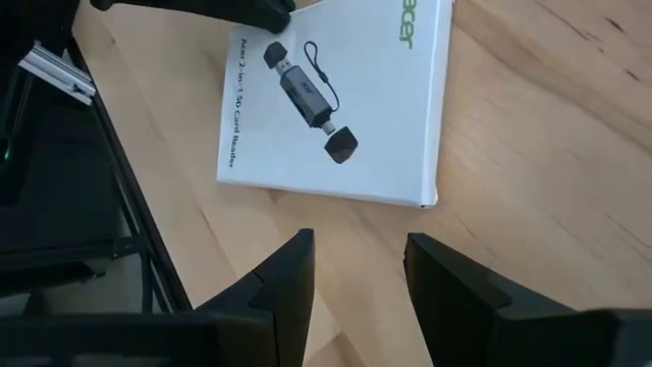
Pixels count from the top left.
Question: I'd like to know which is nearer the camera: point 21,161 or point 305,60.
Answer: point 305,60

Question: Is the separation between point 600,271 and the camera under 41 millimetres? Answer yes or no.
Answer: no

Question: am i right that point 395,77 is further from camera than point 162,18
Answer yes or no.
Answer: no

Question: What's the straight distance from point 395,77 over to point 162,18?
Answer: 223 millimetres

